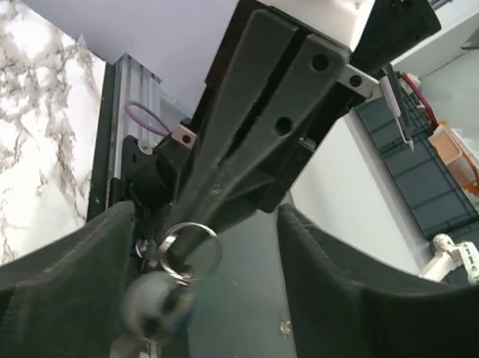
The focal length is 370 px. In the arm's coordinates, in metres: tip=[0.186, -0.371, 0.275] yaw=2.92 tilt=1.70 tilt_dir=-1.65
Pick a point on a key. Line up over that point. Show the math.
Key: at (154, 305)
Where the gripper would land: (183, 226)
Gap right in the picture: about 0.009 m (as if seen from straight overhead; perspective puts the point's pixel left of the landing spot)
Gap up in the picture: about -0.024 m
Picture right, in the arm's axes = (cos(yaw), sin(yaw)) = (cos(2.92), sin(2.92)) = (-0.976, 0.220)
Picture up, in the arm's axes = (-sin(yaw), cos(yaw)) = (-0.220, -0.976)
Move = gap right * picture right + gap up * picture up = 0.009 * (-0.976, 0.220) + (-0.024) * (-0.220, -0.976) = (-0.004, 0.025) m
New position = tip + move = (0.186, -0.371) + (-0.004, 0.025) = (0.182, -0.346) m
Length of the move = sqrt((-0.004)^2 + 0.025^2) = 0.025 m
Lined up before the move (within 0.02 m)? 0.025 >= 0.02, so no
